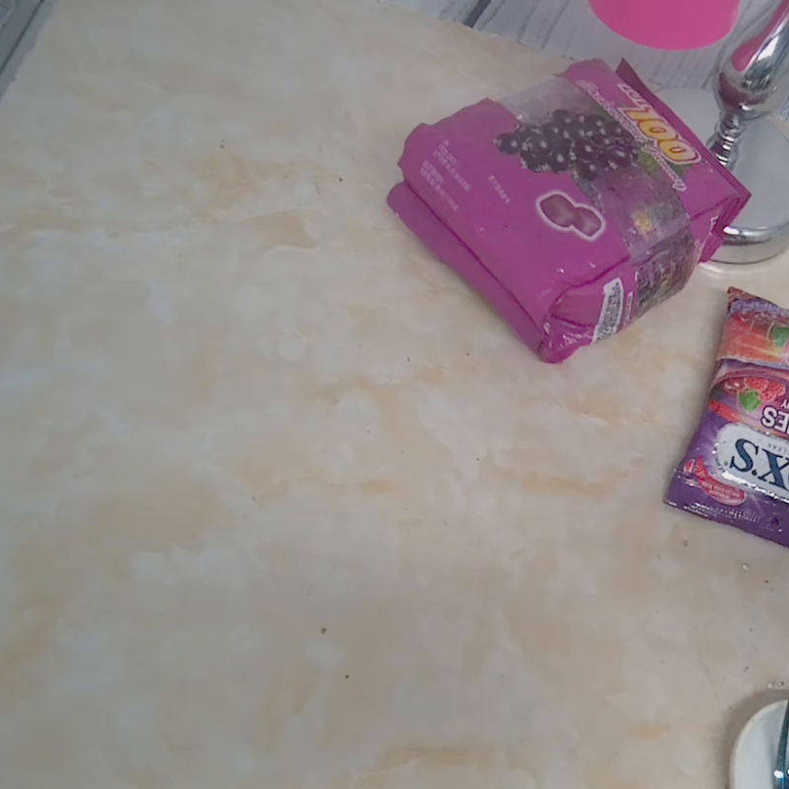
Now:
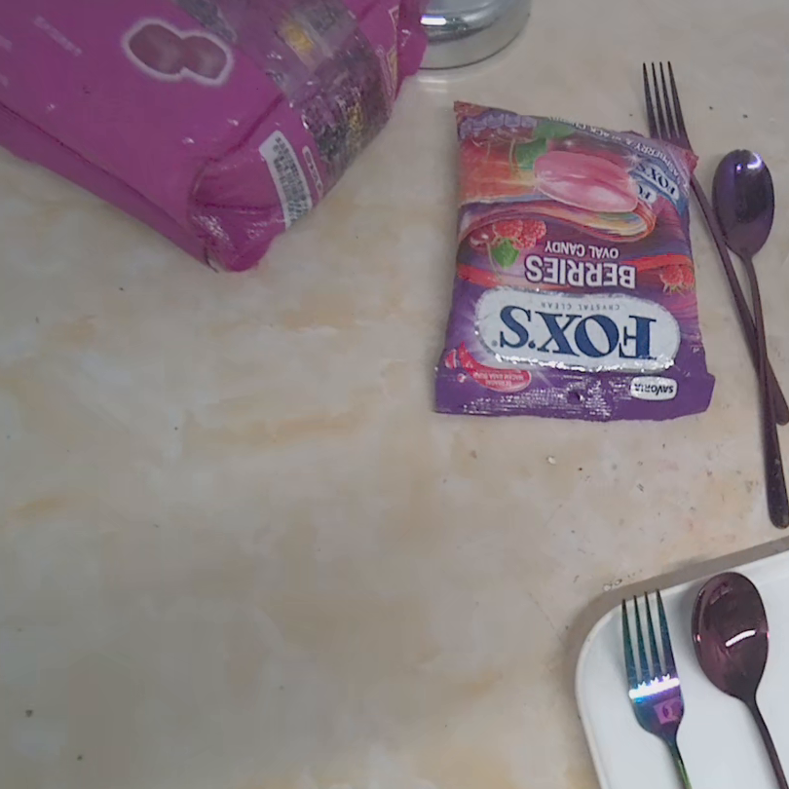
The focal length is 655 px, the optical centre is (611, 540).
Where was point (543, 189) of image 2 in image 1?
[788, 362]
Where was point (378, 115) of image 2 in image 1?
[678, 283]
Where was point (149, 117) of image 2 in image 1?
[540, 249]
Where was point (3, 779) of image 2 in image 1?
[295, 671]
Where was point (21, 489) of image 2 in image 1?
[366, 468]
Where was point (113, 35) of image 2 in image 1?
[532, 196]
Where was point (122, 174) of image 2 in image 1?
[507, 280]
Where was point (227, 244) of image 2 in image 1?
[550, 342]
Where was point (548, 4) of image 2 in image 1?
out of view
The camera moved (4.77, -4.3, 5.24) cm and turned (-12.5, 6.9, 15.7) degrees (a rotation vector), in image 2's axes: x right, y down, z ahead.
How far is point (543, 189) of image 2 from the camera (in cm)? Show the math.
Match in image 1: (788, 362)
Lens distortion: small, but non-square pixels can throw off triangulation
Depth ≈ 30.7 cm
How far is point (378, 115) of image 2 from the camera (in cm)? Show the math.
Match in image 1: (678, 283)
Lens distortion: small, but non-square pixels can throw off triangulation
Depth ≈ 28.8 cm
